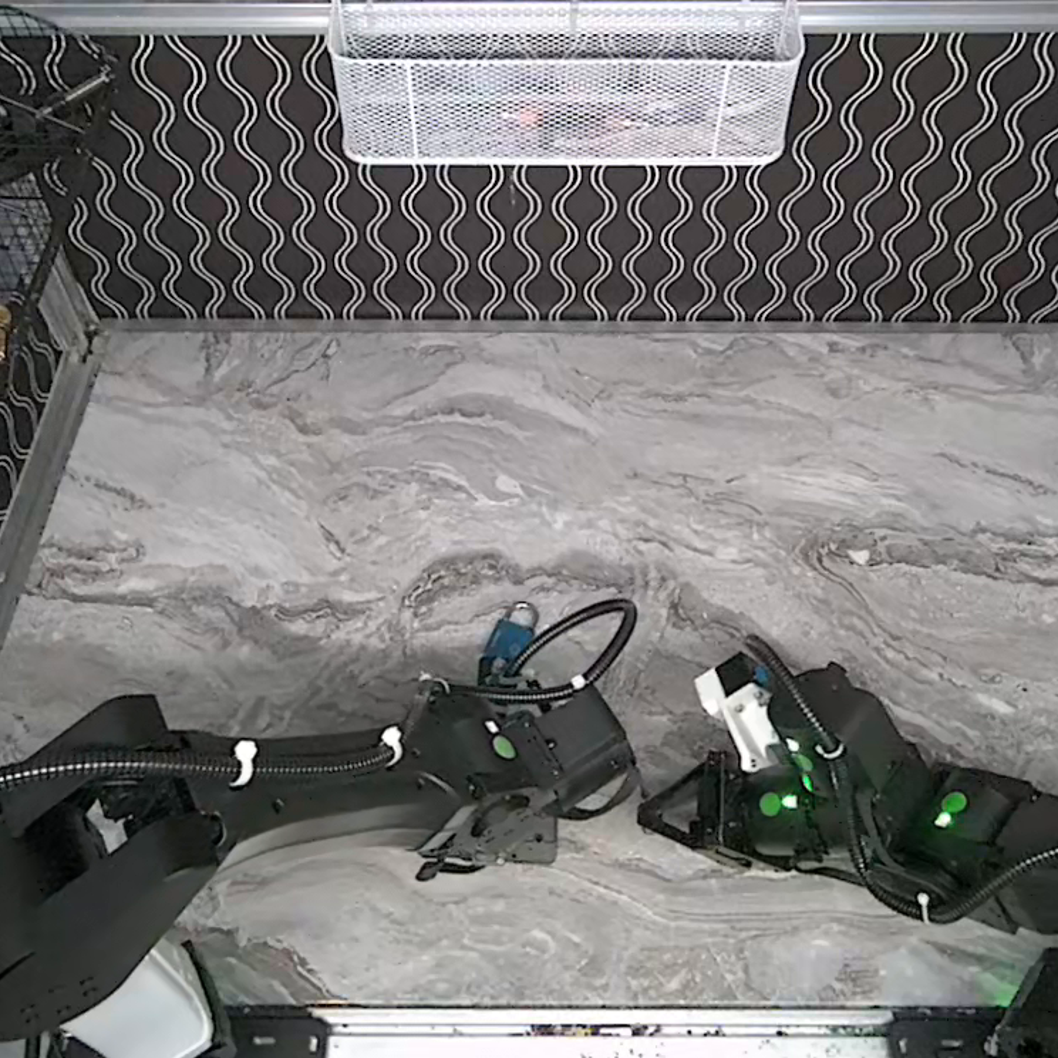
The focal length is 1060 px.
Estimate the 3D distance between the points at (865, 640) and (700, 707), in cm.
25.7
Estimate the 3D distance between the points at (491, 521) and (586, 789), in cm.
40.0
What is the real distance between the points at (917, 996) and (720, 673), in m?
0.281
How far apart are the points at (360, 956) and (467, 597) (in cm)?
32.1
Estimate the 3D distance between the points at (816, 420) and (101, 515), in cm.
74.8
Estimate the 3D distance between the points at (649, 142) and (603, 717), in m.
0.496
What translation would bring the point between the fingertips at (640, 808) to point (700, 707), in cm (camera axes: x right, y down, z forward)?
4.3, -8.0, -1.3
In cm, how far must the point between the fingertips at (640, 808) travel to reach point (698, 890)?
9.7
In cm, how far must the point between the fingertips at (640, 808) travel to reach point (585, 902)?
9.7
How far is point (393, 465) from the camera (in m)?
1.099
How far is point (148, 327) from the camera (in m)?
1.252
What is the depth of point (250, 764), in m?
0.484
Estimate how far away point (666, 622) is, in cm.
99.1
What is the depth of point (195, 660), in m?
0.965
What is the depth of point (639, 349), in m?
1.201
